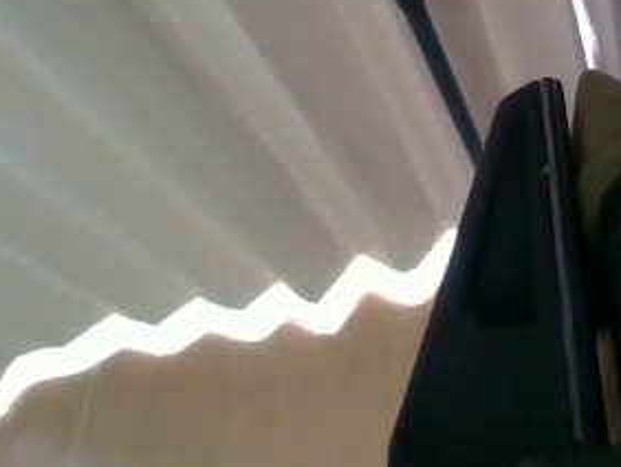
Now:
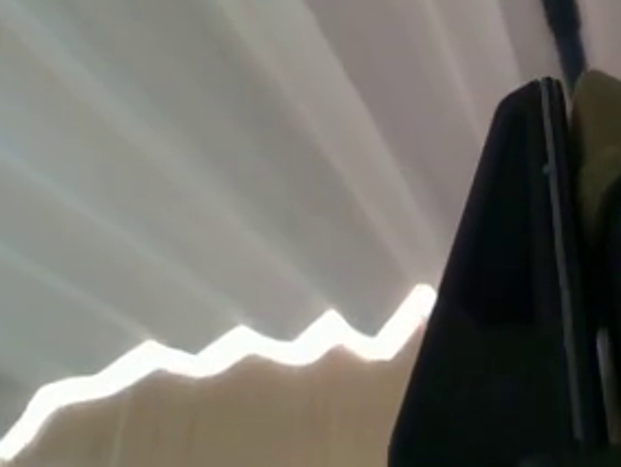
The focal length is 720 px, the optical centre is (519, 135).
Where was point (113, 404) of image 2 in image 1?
[81, 380]
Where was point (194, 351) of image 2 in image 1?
[155, 322]
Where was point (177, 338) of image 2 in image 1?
[139, 310]
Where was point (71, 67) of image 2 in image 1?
[25, 53]
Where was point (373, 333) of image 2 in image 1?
[316, 300]
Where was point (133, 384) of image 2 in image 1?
[100, 362]
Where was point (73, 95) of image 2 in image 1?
[29, 78]
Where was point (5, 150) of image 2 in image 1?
out of view
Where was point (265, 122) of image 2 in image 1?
[196, 101]
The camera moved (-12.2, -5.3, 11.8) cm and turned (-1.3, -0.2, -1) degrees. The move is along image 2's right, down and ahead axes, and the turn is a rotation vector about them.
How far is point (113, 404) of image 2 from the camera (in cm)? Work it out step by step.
Same point in image 1: (81, 380)
Lens distortion: too large to triangulate
Depth by eye ≈ 122.0 cm
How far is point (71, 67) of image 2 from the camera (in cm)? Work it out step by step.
Same point in image 1: (25, 53)
Lens distortion: too large to triangulate
Depth by eye ≈ 65.1 cm
